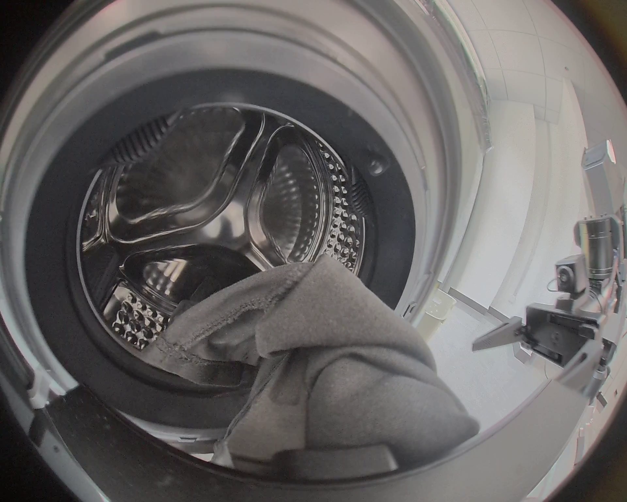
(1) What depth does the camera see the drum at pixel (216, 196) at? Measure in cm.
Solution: Estimated at 28.1 cm.
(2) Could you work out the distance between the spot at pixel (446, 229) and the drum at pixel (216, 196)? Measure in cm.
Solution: Estimated: 36.7 cm.
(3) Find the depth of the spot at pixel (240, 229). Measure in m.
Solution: Close to 0.334 m.
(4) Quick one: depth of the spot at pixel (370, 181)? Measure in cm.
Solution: 11.6 cm.
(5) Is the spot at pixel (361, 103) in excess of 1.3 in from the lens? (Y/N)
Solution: Y
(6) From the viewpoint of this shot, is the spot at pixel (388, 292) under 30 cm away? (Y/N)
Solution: Y
